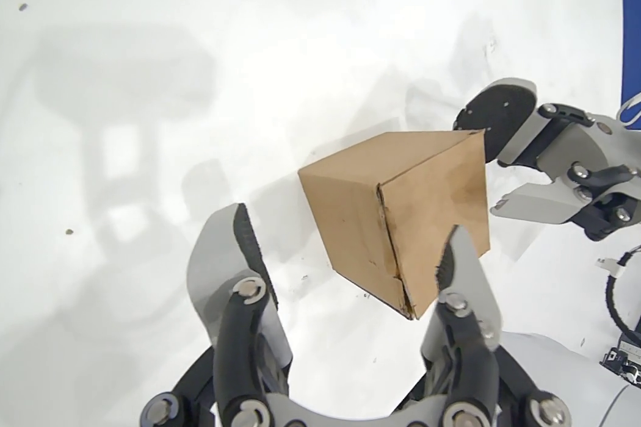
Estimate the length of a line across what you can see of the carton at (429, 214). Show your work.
True size ≈ 11.0 cm
Endpoints: (327, 253), (486, 193)
Size in pixels = √((486 - 327)² + (253 - 193)²) = 170 px
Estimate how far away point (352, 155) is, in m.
0.18
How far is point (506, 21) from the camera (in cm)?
27.4
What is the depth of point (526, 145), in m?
0.20
